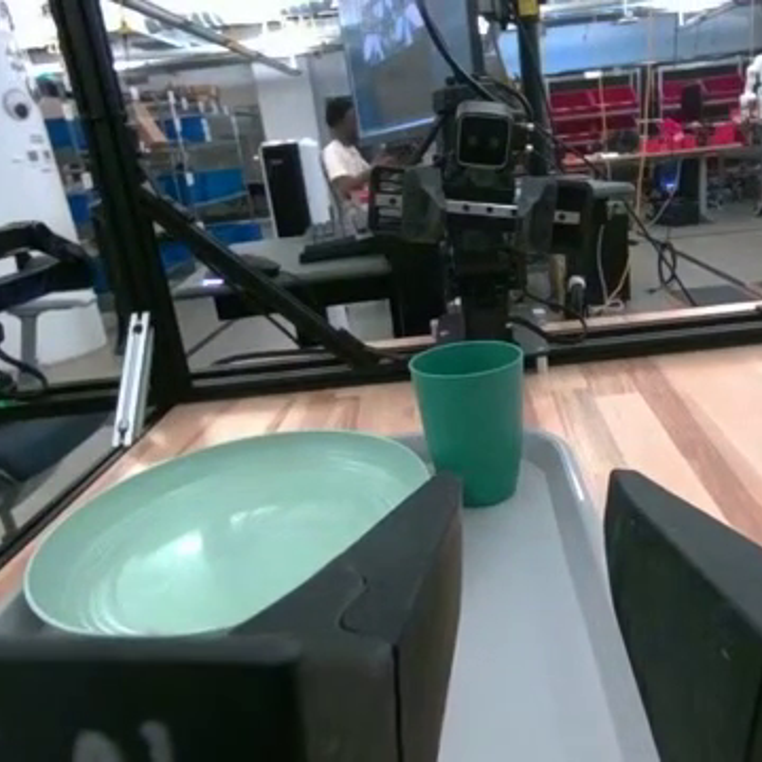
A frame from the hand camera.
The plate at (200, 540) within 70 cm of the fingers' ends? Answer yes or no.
Yes

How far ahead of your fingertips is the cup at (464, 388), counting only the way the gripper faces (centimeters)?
31.5 cm

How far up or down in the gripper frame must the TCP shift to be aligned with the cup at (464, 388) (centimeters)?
9.9 cm down

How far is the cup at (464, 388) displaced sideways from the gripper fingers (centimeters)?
1.5 cm to the left

